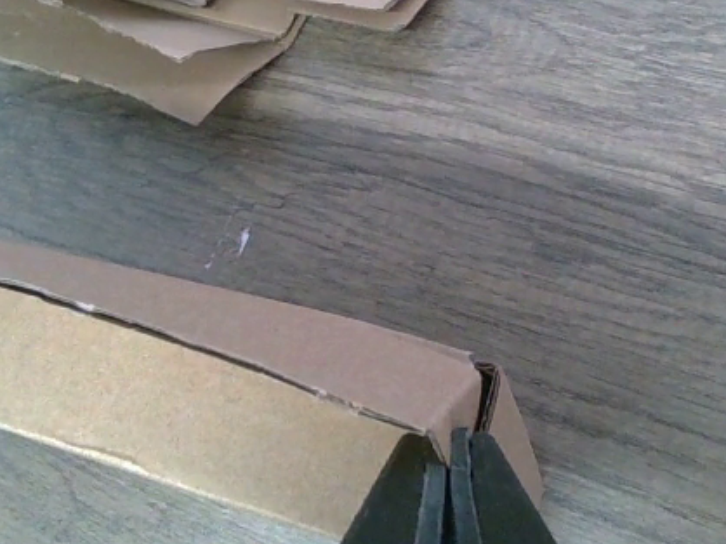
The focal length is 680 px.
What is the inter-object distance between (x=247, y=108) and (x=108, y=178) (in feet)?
0.231

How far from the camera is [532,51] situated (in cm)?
26.7

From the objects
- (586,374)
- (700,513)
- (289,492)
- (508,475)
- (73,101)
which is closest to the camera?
(508,475)

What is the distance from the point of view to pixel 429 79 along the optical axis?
278 millimetres

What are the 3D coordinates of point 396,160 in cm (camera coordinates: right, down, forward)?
(1.4, -4.5, 27.1)

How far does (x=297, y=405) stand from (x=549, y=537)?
0.046 m

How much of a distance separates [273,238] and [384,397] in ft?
0.616

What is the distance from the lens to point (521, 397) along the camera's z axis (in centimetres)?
22.8

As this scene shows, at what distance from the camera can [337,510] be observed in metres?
0.098

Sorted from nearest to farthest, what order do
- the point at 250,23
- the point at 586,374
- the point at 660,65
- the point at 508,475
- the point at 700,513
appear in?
the point at 508,475 → the point at 700,513 → the point at 586,374 → the point at 660,65 → the point at 250,23

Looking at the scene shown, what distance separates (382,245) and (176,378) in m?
0.156

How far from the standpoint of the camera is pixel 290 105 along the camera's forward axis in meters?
0.296

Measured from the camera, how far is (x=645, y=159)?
9.39 inches

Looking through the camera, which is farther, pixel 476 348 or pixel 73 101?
pixel 73 101

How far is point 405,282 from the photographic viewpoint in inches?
10.00

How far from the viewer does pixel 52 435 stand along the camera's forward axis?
0.124 meters

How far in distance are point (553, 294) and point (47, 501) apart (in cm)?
20.5

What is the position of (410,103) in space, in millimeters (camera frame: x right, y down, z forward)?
(20, -70, 277)

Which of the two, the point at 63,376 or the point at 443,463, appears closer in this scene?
the point at 443,463

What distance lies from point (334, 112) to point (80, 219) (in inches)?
4.83

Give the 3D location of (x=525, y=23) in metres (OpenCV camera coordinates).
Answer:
(0.068, -0.104, 0.272)

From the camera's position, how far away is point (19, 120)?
34.3 cm
